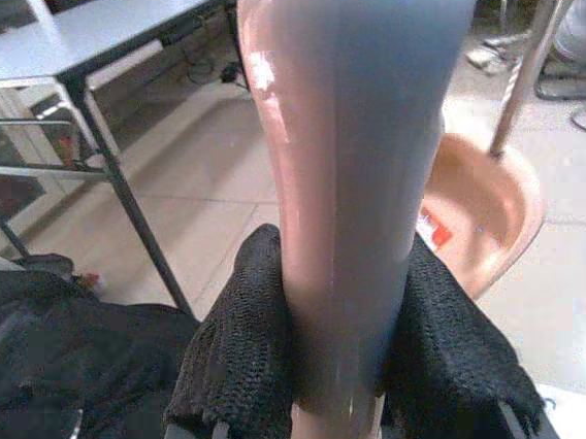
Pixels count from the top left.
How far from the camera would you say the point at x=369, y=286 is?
Roughly 6.1 cm
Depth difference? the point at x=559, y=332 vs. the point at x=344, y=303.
Roughly 75.7 cm
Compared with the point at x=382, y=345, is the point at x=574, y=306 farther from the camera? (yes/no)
Yes
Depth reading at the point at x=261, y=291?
Roughly 6.5 cm
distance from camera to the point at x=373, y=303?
Roughly 6.2 cm
